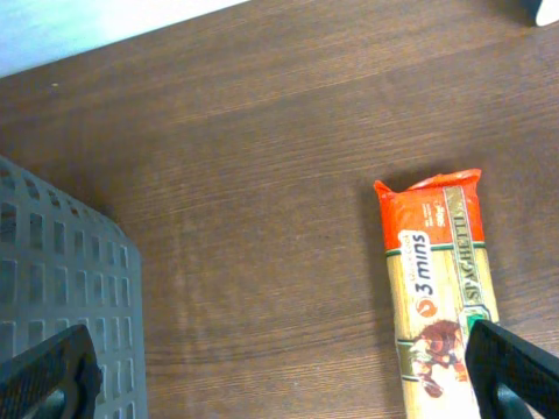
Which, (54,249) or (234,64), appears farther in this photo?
(234,64)

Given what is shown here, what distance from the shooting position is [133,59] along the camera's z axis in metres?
0.488

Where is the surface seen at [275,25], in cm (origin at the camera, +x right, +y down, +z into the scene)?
(-0.5, -22.3, 45.6)

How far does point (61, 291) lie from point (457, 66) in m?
0.419

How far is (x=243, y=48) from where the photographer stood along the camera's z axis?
457mm

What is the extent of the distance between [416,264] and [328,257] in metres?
0.086

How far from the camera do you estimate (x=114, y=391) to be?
0.307 metres

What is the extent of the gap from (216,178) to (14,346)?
24.9cm

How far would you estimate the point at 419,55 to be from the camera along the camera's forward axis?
40.7 cm

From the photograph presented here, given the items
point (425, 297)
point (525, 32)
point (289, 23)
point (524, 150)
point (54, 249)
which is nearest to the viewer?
point (54, 249)

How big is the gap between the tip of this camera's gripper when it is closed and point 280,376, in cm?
28.8

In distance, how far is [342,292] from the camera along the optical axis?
362 millimetres

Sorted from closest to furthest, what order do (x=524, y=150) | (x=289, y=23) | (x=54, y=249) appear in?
1. (x=54, y=249)
2. (x=524, y=150)
3. (x=289, y=23)

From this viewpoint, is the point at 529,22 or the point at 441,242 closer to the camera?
the point at 441,242

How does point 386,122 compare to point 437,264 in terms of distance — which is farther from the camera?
point 386,122

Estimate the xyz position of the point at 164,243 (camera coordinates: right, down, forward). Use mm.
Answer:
(-125, 37, 413)

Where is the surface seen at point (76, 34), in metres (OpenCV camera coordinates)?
(-0.264, -0.228, 0.489)

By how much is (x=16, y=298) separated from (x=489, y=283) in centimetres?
34.3

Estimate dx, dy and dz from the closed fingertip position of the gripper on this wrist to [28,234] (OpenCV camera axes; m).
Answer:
(-0.159, -0.018, 0.144)

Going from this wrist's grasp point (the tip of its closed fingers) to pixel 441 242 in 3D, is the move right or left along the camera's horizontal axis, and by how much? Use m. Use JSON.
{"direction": "right", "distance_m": 0.138}

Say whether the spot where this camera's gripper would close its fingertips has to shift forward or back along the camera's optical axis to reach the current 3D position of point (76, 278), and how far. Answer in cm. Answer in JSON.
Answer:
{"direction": "forward", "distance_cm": 18.6}

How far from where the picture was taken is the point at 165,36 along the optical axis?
48.7cm

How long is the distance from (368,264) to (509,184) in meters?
0.154

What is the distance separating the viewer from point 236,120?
0.433 m

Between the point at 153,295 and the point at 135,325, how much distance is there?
0.120ft

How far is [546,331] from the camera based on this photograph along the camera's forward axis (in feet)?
1.044

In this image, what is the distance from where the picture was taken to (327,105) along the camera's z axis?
1.360 ft
